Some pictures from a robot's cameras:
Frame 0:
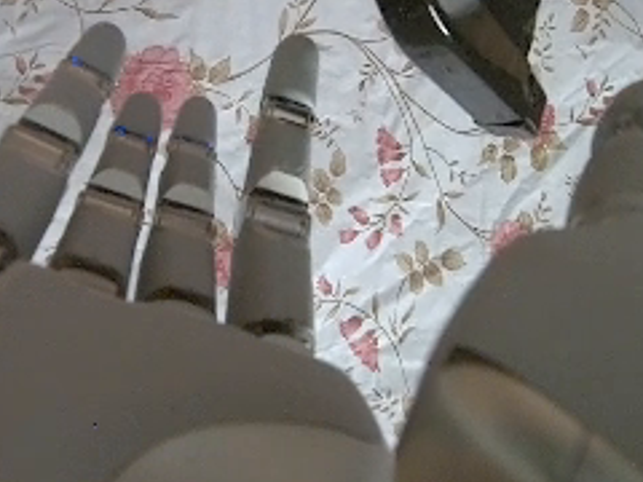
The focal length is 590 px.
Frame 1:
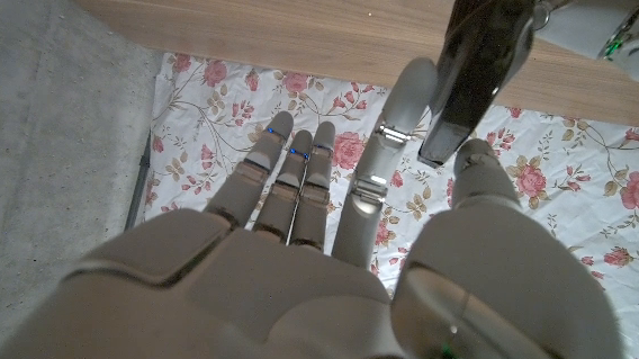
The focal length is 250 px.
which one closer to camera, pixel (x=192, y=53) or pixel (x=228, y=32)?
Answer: It looks like pixel (x=228, y=32) is nearer.
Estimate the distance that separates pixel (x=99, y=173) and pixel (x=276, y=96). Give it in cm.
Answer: Looks like 45.6 cm.
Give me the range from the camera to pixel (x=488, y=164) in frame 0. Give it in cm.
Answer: I'd say 63.6 cm.
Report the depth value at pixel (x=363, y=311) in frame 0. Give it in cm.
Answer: Maybe 62.2 cm.
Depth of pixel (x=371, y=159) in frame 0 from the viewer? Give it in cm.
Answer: 61.1 cm or so.
